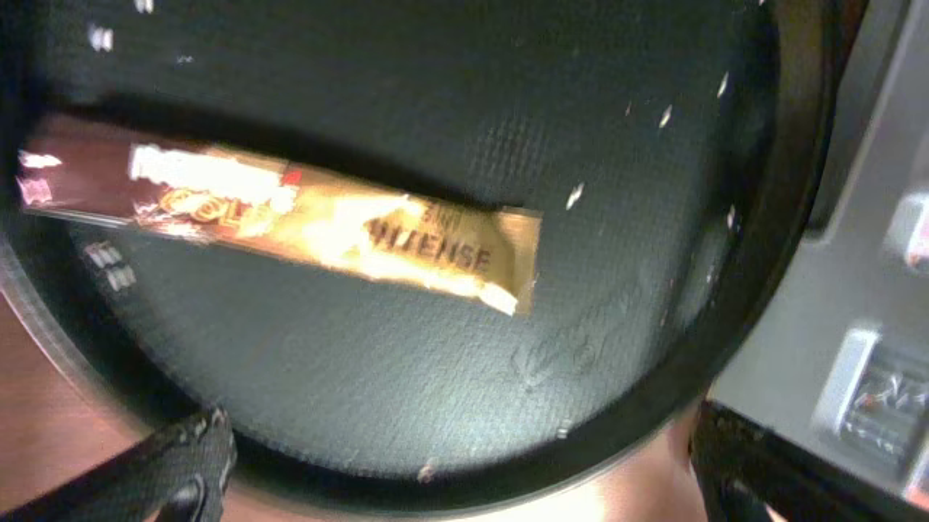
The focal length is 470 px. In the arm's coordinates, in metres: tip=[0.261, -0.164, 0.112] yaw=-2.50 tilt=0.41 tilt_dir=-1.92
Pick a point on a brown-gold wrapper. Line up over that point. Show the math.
Brown-gold wrapper: at (211, 195)
Where the gripper would land: (367, 277)
Offset right in the picture ≈ -0.054 m
Offset up in the picture ≈ 0.039 m
Picture right, in the arm's axes = (cos(yaw), sin(yaw)) = (cos(-2.50), sin(-2.50)) = (-0.801, -0.598)
Picture up, in the arm's axes = (-sin(yaw), cos(yaw)) = (0.598, -0.801)
Move = offset right × picture right + offset up × picture up = -0.054 × (-0.801, -0.598) + 0.039 × (0.598, -0.801) = (0.067, 0.001) m
Target = tip + move = (0.261, -0.164) + (0.067, 0.001) = (0.328, -0.163) m
Length of the move = √(0.067² + 0.001²) = 0.067 m
Lined up to begin with (within 0.02 m)? 0.067 ≥ 0.02, so no
